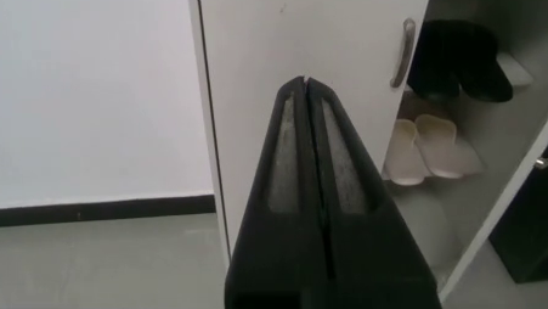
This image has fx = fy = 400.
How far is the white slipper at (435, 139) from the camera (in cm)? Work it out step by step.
Actual size ≈ 14.3 cm
Opposite edges: (419, 117), (462, 175)
Size in the image = √((462 - 419)² + (175 - 117)²) = 72 px
Depth = focal length · actual size / size in the image = 400 · 14.3 / 72 = 79.4 cm
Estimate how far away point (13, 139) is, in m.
0.90
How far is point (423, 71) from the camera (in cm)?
64.4
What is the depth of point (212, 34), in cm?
44.1
